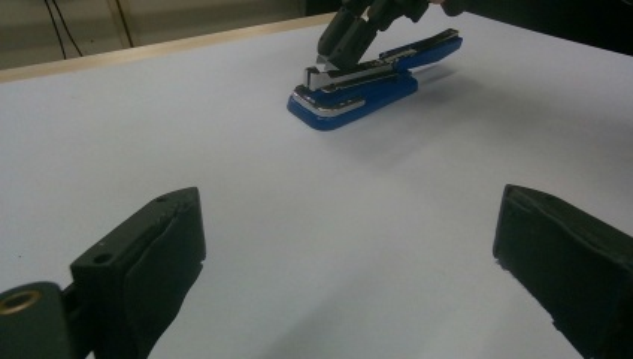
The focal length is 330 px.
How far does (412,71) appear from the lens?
1.203 ft

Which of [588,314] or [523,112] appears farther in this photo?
[523,112]

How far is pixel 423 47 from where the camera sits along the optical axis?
1.094ft

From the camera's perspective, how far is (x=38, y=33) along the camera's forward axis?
106.4cm

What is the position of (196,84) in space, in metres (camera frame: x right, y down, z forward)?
(-0.119, -0.094, 0.318)

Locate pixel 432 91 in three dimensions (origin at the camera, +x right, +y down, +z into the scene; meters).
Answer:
(0.119, -0.090, 0.333)

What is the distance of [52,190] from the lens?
8.00 inches

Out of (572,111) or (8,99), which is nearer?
(8,99)

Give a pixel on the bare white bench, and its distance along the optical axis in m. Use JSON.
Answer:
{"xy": [224, 150], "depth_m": 0.242}

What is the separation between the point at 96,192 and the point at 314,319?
15.9 centimetres

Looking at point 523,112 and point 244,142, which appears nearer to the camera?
point 244,142

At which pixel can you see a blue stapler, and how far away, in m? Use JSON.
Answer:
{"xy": [359, 93], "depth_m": 0.287}

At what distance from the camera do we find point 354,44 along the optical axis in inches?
10.02

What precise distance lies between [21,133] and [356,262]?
0.27 m

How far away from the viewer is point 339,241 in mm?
186

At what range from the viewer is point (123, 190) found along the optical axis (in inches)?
8.13

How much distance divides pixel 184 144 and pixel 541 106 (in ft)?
1.11

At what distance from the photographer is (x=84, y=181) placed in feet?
0.69

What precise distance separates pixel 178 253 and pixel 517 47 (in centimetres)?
52.7
